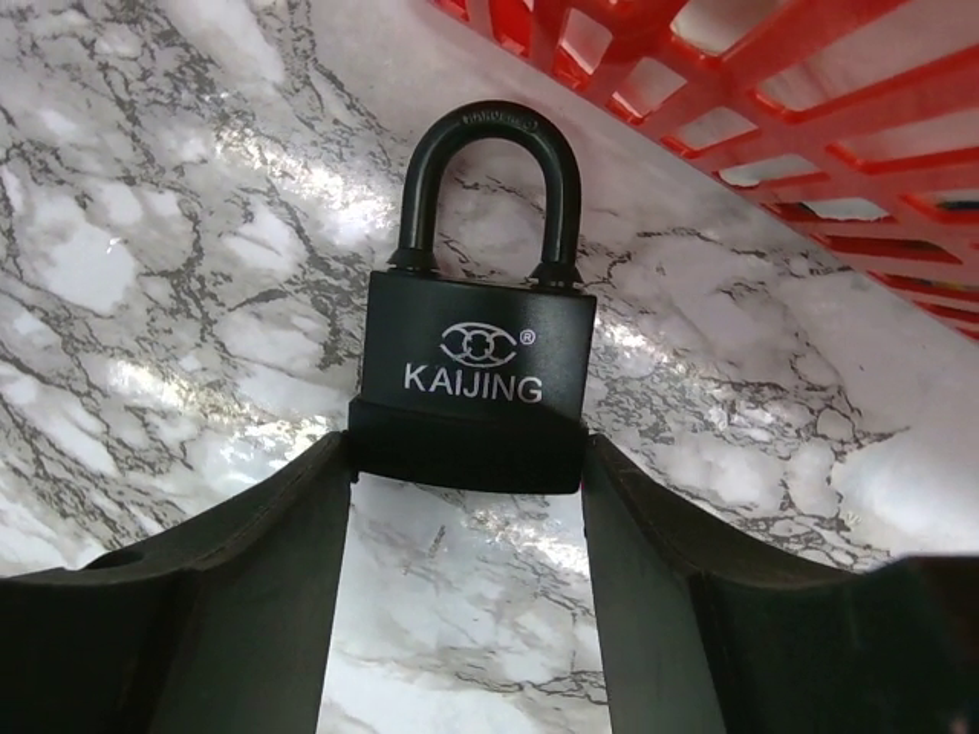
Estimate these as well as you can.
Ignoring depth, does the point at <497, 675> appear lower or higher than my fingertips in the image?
lower
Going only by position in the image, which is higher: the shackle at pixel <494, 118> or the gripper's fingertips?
the shackle at pixel <494, 118>
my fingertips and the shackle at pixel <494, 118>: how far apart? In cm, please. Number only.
7.9
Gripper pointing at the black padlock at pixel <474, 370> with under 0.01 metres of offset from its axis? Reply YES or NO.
NO
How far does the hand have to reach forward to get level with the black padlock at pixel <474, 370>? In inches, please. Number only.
0.3
